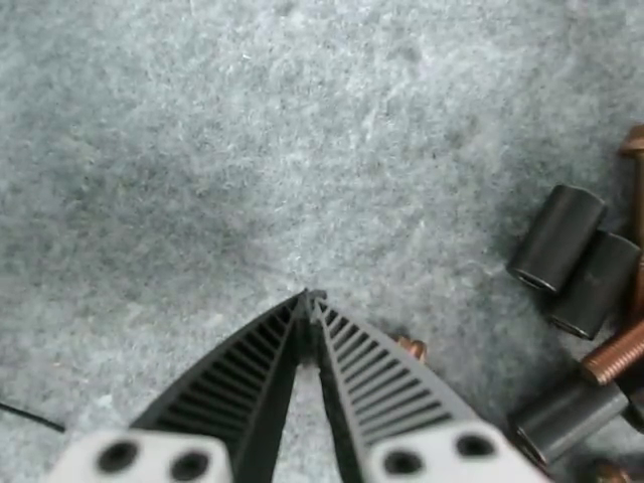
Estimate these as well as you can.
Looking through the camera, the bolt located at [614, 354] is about 149 mm away.
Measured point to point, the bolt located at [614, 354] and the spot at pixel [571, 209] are 49 mm apart.
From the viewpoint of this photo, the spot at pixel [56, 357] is 166 mm away.
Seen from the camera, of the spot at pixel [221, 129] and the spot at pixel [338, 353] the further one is the spot at pixel [221, 129].
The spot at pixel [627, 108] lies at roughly 171 mm from the camera.
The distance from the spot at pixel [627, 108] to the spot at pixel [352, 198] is 110 mm.
